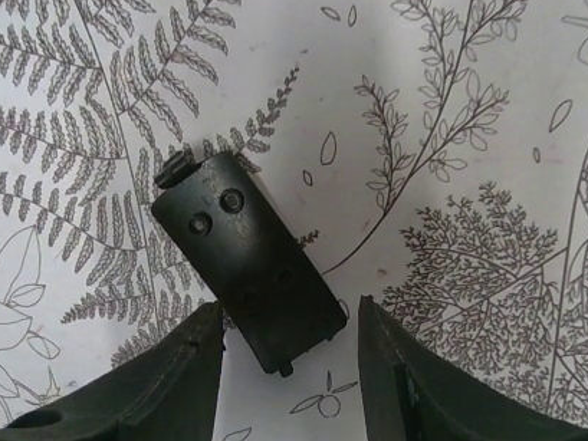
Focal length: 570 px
[request] How wide is the black remote control, for grasping purposes?
[reply] My estimate is 1.0 in.
[request] Before I go further, how long is the black remote control?
[reply] Approximately 2.5 in.
[request] Range to the black remote control?
[reply] It's roughly 5.9 in from the lens.
